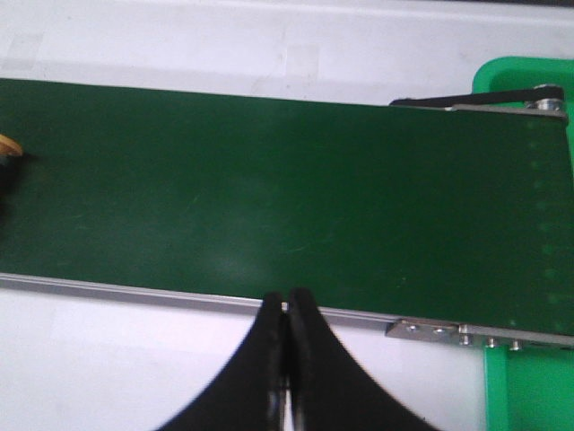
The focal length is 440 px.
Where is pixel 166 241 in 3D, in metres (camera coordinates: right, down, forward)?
(-0.082, 0.023, 0.292)

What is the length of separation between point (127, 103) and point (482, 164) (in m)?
0.262

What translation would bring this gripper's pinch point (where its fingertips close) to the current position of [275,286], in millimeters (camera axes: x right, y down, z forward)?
(-10, 19, 160)

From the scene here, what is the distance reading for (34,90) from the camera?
1.132 ft

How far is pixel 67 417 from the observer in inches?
12.42

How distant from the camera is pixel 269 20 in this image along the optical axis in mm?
454

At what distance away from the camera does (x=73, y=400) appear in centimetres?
32.2

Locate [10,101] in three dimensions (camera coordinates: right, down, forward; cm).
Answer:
(-21.6, -8.1, 34.2)

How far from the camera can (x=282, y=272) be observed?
0.280 m

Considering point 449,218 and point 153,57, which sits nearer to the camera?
point 449,218

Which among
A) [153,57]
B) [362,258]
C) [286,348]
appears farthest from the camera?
[153,57]

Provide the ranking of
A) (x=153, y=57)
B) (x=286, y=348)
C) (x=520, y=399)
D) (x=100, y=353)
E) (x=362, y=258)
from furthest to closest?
(x=153, y=57)
(x=100, y=353)
(x=520, y=399)
(x=362, y=258)
(x=286, y=348)

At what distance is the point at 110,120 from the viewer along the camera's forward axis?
13.02 inches

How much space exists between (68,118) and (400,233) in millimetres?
257

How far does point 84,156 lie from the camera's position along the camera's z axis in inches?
12.59

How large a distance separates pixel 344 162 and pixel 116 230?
16.3cm

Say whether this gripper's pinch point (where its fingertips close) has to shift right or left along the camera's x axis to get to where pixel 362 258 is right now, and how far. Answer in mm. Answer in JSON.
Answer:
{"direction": "right", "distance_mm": 46}

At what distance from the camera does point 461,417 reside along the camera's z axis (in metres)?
0.301

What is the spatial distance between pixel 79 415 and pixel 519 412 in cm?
30.8

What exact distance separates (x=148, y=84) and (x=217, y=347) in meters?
0.256

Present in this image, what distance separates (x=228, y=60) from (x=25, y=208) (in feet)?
0.750

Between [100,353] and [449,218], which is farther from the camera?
[100,353]

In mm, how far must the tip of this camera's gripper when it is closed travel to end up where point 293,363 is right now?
25

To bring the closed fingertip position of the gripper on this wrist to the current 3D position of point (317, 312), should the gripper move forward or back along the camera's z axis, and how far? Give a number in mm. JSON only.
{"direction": "back", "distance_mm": 17}

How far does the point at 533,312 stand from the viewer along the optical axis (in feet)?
0.864

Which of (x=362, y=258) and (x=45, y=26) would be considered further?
(x=45, y=26)

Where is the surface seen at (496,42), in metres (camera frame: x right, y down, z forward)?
(0.200, -0.159, 0.431)
